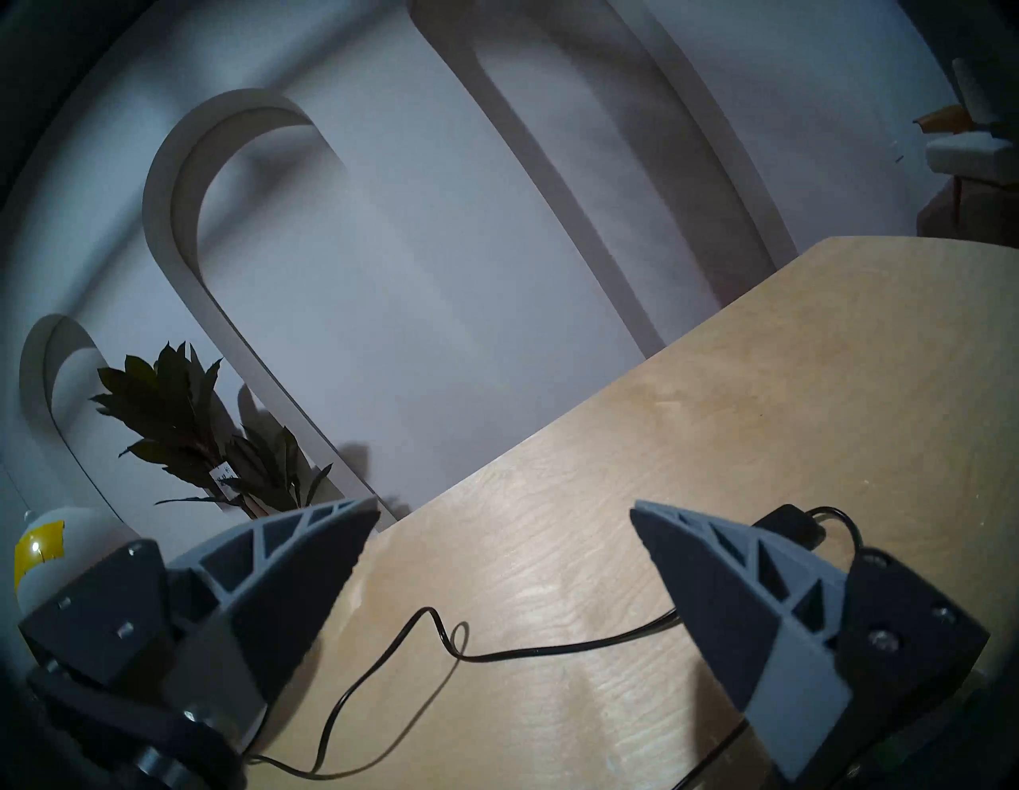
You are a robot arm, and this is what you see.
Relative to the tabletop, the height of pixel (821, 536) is 0.000 m.
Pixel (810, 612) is 0.123 m above the tabletop.
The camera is 0.200 m above the tabletop.
